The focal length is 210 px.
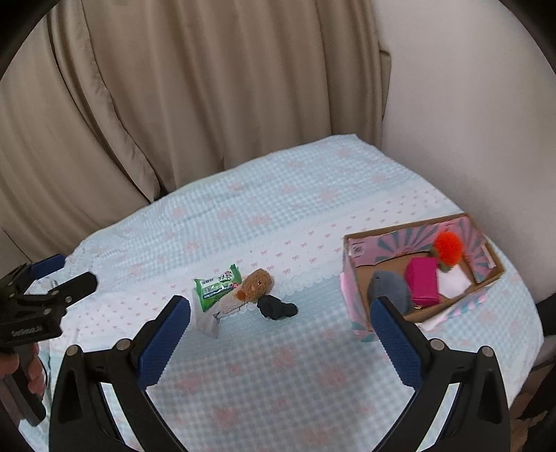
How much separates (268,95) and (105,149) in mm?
653

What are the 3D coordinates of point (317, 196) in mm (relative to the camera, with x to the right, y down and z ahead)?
(110, -115, 593)

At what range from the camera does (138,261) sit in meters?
0.542

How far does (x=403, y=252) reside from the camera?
0.401 meters

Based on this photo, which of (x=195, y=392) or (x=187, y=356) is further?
(x=187, y=356)

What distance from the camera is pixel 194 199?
2.105ft

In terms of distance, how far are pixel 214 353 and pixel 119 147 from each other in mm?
732

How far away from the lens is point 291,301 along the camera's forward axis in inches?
15.98

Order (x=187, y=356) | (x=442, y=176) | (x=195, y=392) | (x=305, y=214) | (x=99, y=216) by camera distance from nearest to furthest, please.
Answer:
(x=195, y=392) → (x=187, y=356) → (x=305, y=214) → (x=442, y=176) → (x=99, y=216)

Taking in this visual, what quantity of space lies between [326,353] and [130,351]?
0.339m

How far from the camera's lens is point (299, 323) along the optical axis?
373mm

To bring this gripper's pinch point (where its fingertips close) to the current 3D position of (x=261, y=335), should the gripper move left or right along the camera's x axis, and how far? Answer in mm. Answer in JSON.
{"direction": "left", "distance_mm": 33}

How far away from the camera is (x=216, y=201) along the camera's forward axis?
2.117ft

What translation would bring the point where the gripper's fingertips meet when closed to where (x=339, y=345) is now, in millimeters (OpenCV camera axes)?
(105, 152, 202)

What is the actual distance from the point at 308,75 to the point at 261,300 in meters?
0.812

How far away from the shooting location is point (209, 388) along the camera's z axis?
0.999 ft

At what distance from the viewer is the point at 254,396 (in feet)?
0.953

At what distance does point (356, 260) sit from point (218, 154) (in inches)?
28.34

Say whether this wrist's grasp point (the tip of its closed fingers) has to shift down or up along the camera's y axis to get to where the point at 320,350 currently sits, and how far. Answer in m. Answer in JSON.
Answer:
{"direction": "down", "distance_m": 0.161}

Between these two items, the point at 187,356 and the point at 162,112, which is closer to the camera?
the point at 187,356

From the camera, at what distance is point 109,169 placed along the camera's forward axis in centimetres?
59.3

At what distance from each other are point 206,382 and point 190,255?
0.325 metres

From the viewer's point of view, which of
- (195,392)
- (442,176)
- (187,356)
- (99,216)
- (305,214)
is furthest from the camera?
(99,216)

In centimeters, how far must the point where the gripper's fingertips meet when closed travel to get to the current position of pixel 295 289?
30.3

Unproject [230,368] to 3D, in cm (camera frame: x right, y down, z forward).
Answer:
(-8.7, 23.7, 33.0)

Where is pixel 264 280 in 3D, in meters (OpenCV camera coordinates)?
(-0.028, 0.082, 0.406)

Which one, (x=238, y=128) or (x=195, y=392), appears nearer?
(x=195, y=392)
